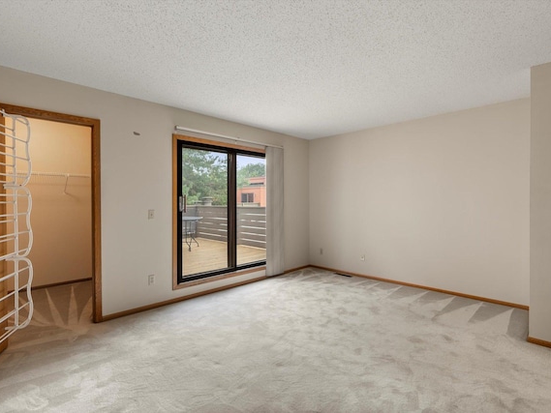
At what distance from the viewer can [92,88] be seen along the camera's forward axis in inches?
120

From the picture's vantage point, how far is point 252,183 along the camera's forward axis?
4.97 meters

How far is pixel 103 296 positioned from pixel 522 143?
5.04 meters

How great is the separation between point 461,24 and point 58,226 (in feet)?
17.9

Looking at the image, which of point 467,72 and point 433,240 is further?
point 433,240

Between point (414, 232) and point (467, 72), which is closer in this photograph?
point (467, 72)

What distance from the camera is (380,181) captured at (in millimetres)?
4775

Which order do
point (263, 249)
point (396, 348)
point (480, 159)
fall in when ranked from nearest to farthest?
point (396, 348) → point (480, 159) → point (263, 249)

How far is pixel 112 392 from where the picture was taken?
1.92 m

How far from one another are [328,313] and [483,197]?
2471mm

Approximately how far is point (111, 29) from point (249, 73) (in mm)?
1157

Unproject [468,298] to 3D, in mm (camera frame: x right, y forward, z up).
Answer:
(2496, 3891, -1194)

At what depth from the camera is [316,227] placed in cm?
564

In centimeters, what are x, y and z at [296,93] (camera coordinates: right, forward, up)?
(23, 325, 125)

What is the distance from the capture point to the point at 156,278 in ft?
11.6

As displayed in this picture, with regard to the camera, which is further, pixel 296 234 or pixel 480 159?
pixel 296 234

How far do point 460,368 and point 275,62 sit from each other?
284 centimetres

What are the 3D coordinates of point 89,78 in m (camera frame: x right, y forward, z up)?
(-1.82, 2.82, 1.25)

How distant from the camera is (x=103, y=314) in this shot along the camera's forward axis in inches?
121

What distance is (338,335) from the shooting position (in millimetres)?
2782

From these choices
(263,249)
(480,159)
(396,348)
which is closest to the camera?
(396,348)

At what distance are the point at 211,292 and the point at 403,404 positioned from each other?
9.20ft

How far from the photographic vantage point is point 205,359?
2.34 m
